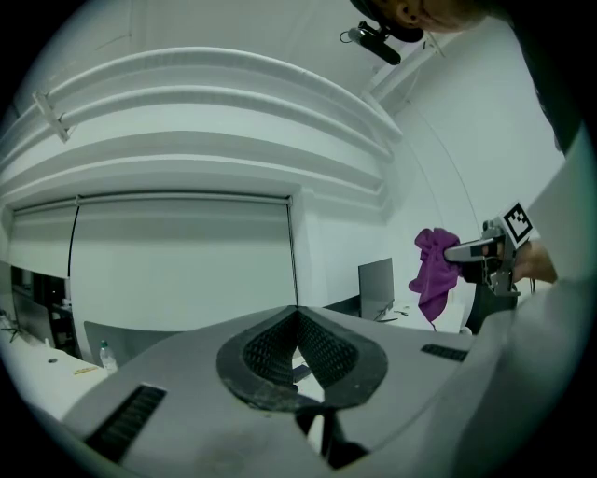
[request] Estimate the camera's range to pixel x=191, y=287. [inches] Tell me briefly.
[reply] Estimated at 26.8 inches.
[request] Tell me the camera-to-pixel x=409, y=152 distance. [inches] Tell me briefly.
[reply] Somewhere near 43.1 inches.
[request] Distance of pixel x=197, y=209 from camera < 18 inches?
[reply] No.
